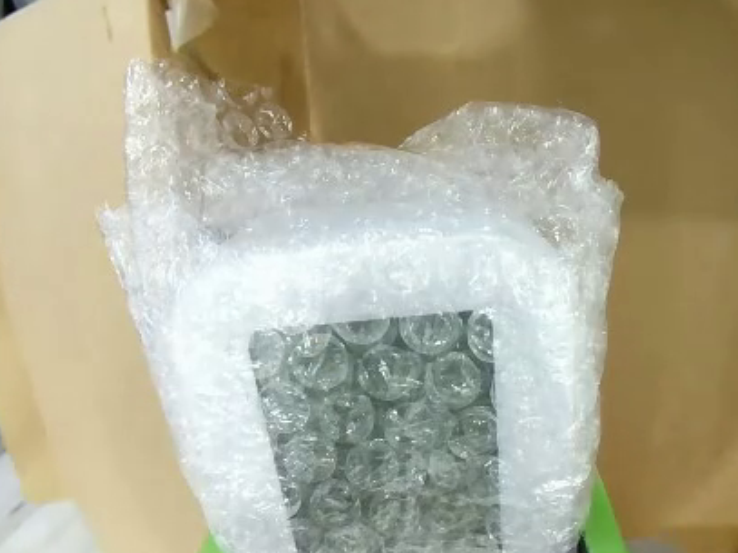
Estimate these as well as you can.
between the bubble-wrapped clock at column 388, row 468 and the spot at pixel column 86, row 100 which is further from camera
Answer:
The spot at pixel column 86, row 100
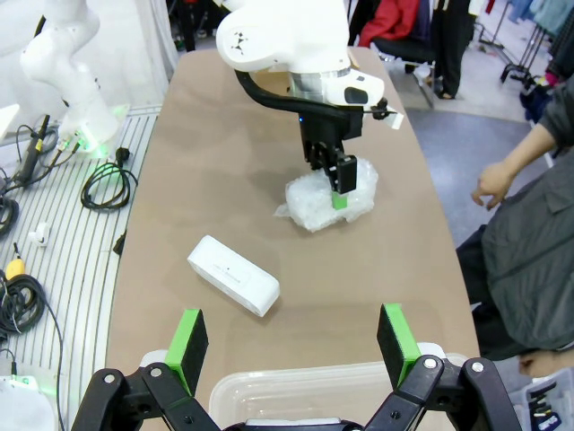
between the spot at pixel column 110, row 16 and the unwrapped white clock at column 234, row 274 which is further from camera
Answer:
The spot at pixel column 110, row 16
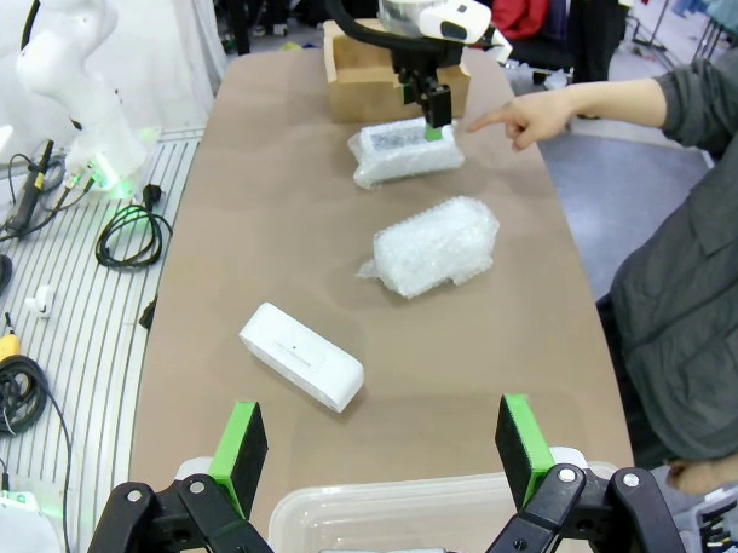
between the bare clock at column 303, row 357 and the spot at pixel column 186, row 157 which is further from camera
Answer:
The spot at pixel column 186, row 157
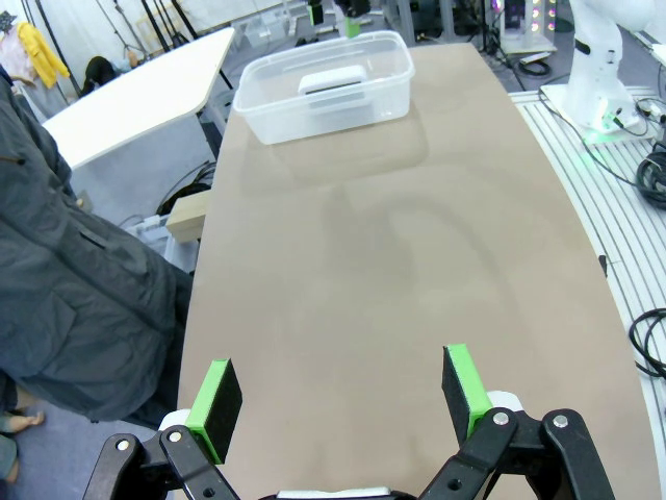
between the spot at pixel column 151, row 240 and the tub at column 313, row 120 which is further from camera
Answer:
The spot at pixel column 151, row 240
